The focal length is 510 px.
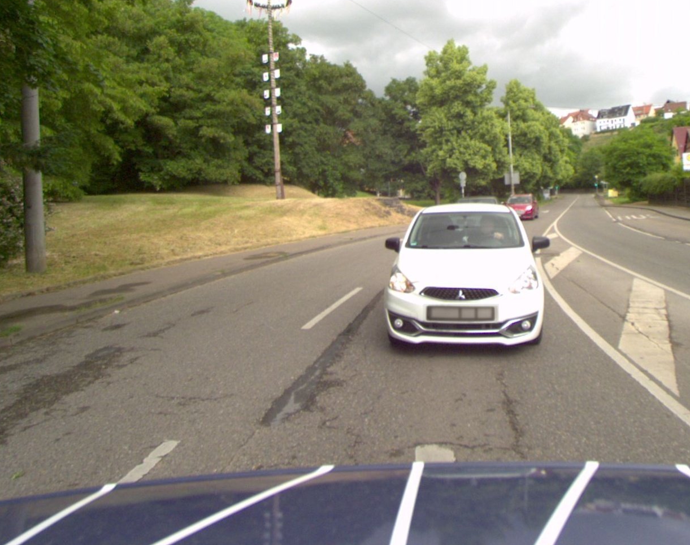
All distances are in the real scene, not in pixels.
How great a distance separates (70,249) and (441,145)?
34.2 metres

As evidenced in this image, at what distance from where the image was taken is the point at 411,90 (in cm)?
6418

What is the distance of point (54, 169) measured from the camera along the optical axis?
9.92m

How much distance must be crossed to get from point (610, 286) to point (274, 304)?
587cm

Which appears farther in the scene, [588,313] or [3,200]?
[3,200]

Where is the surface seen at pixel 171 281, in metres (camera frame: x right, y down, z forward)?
(-3.52, 0.12, 11.54)

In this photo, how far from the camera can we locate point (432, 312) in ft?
16.6

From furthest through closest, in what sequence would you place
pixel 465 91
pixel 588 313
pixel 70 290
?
pixel 465 91, pixel 70 290, pixel 588 313

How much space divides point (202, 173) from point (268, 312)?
126ft

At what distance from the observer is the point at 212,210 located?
2630 cm

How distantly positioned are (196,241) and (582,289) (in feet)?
39.5

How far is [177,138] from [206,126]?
2126mm

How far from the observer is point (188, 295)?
33.2 ft

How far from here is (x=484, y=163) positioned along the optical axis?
41013 millimetres

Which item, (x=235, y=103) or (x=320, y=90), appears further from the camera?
(x=320, y=90)

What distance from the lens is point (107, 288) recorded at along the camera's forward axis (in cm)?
1093

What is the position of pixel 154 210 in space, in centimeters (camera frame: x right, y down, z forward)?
(-843, -290, 2470)

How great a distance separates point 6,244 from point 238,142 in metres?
32.6

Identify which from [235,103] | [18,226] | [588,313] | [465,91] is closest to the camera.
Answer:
[588,313]

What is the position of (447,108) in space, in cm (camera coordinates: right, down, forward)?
(908, -1435, 4302)

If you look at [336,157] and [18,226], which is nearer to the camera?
[18,226]

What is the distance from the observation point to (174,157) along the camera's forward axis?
131 ft

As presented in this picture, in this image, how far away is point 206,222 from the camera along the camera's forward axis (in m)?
21.5
